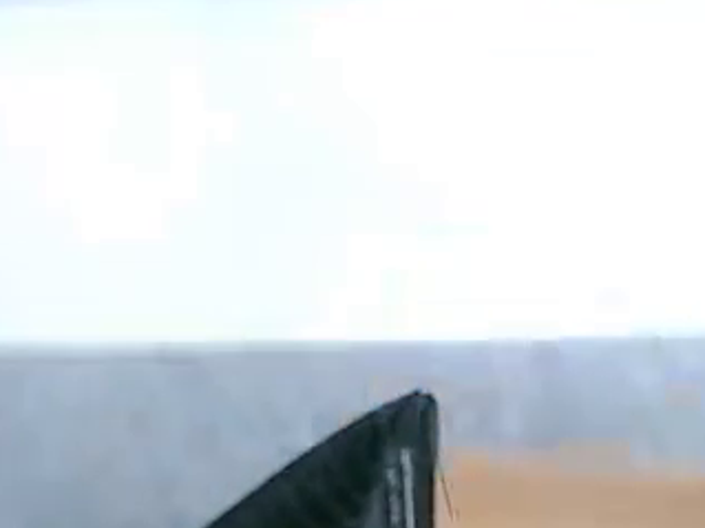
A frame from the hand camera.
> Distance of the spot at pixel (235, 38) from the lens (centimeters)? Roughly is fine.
43
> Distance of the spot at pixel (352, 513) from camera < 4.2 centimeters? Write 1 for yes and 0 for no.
0
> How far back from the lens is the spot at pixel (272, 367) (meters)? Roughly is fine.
0.55
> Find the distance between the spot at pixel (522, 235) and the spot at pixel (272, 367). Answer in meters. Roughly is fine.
0.16
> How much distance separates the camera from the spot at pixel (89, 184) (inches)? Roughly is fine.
20
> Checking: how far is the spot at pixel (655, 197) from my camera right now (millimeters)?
459
